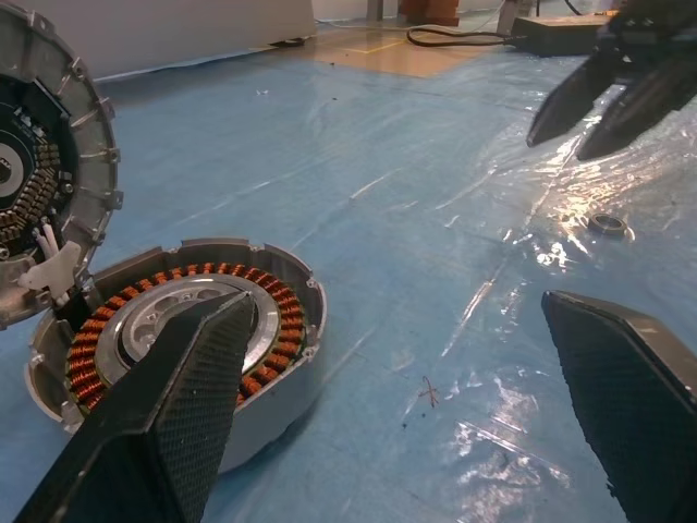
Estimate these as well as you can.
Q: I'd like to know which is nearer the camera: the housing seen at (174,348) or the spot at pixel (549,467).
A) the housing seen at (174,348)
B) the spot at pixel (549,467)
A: A
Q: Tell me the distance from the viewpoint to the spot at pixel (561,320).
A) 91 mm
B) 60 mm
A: A
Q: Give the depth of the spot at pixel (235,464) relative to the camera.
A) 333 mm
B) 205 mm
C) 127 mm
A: C
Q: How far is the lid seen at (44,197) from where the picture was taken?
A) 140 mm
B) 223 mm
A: A
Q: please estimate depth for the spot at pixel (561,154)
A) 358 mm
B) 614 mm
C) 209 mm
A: A
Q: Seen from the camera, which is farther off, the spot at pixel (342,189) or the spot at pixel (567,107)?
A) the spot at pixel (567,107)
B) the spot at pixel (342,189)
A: B
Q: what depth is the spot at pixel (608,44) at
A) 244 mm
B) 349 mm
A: A
